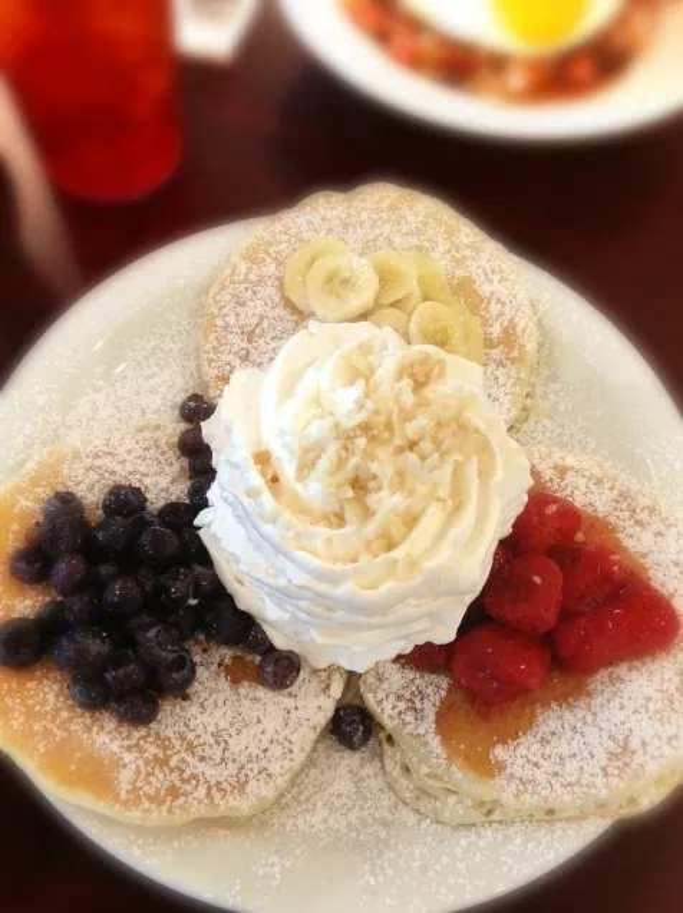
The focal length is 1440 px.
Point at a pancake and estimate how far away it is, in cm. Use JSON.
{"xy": [368, 230], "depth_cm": 55.1}
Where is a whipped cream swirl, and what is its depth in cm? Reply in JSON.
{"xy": [359, 493], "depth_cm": 43.8}
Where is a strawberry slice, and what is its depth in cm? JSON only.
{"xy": [500, 663], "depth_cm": 45.5}
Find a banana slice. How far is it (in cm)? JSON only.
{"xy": [304, 267], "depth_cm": 53.7}
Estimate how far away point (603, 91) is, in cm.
59.4
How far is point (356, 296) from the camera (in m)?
0.527
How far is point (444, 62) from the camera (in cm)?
59.9
